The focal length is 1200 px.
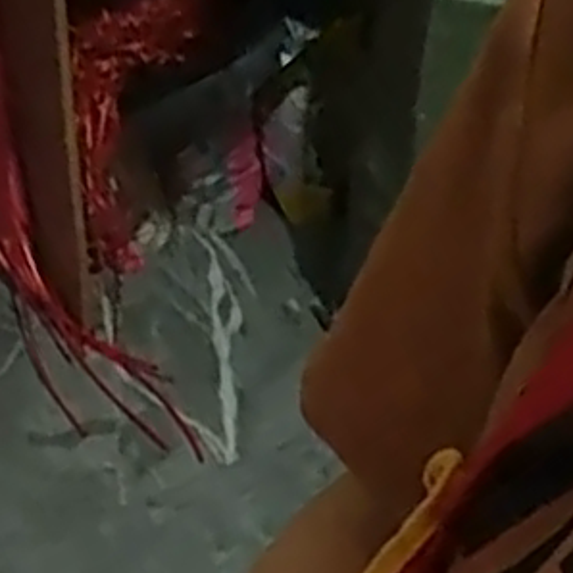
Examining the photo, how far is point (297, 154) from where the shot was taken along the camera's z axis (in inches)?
84.48

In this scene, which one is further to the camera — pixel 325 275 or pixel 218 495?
pixel 325 275

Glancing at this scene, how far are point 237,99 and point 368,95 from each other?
238mm

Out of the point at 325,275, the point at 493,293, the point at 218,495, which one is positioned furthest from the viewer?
the point at 325,275

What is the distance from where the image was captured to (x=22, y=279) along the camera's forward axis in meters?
1.988

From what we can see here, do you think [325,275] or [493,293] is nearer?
[493,293]

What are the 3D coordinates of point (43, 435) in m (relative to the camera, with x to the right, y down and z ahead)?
(-0.367, 0.225, 1.801)

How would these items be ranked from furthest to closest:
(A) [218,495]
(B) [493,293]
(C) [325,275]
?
(C) [325,275] > (A) [218,495] > (B) [493,293]

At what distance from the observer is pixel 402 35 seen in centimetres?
177.7

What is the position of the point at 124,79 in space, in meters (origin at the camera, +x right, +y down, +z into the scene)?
(-0.244, -0.309, 1.803)

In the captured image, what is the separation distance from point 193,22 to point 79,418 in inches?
24.71

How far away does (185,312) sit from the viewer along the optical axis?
2.033 meters

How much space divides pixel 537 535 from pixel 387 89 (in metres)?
1.586

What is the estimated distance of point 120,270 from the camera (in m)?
2.043

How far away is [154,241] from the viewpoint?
2091 mm

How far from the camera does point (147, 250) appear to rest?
2.081 meters

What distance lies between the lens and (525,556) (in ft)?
0.740

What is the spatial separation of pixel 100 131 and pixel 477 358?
159.7 cm

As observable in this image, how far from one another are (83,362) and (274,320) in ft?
1.124

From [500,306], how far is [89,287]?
5.860ft

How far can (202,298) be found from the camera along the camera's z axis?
6.752 feet

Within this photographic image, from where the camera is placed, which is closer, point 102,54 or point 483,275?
point 483,275

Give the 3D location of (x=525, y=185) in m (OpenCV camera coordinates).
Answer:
(0.051, -0.021, 0.257)
